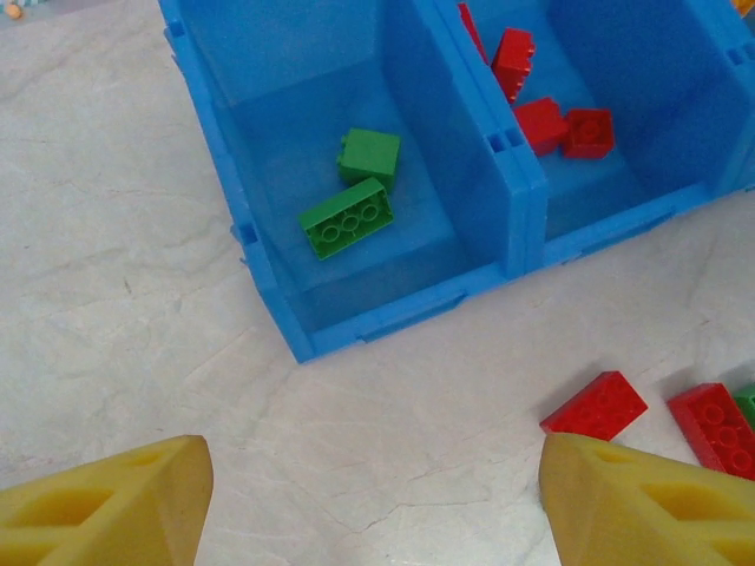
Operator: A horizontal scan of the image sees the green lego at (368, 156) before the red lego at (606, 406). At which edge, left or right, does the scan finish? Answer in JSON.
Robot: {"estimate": "right"}
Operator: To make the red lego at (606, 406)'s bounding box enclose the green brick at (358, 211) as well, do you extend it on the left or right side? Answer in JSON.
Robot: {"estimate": "left"}
